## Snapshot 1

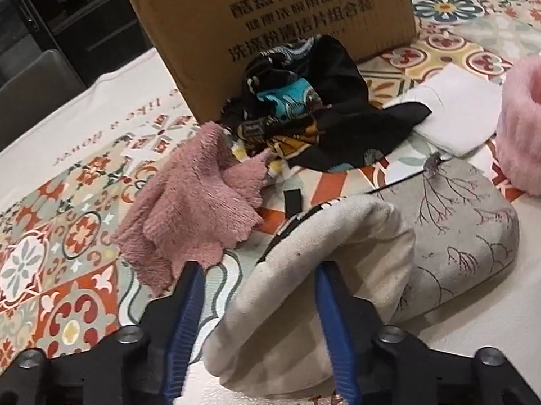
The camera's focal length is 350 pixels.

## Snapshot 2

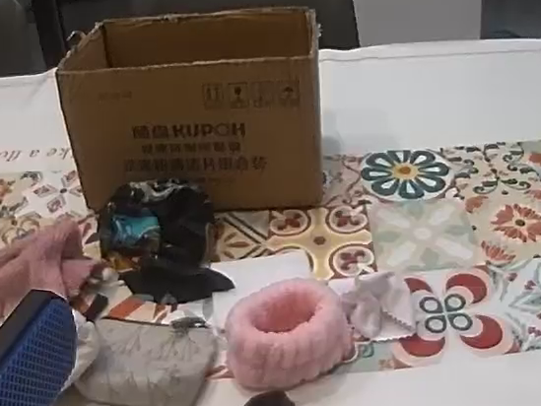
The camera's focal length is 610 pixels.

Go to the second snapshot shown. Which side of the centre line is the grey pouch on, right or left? left
